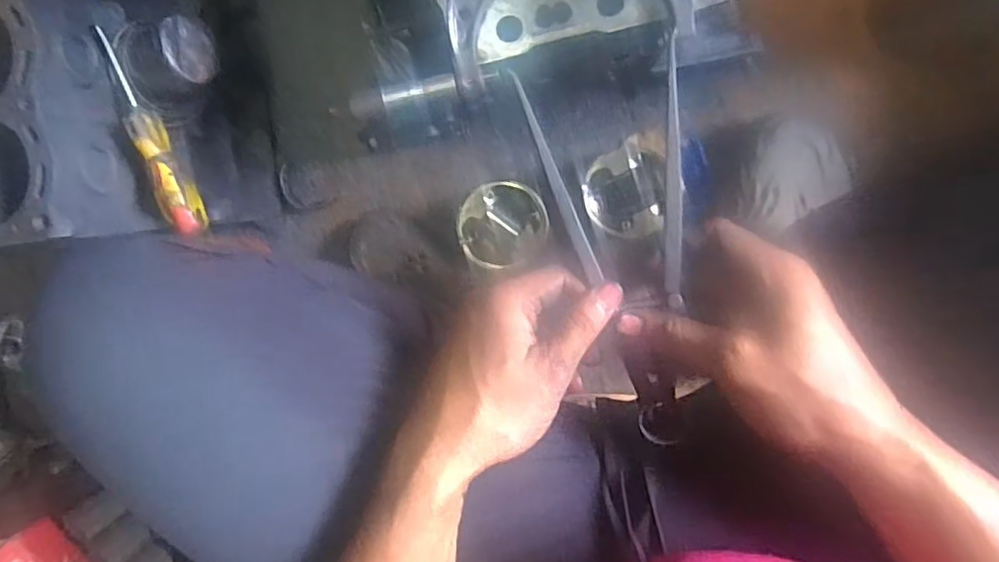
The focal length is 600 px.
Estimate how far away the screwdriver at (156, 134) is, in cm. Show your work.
Opposite edges: (101, 28), (188, 236)
True size parallel to the image plane ≈ 20.0 cm
Size in the image = √((188 − 101)² + (236 − 28)²) = 225 px
Depth = focal length × true size ÷ size in the image = 600 × 20.0 ÷ 225 = 53.3 cm
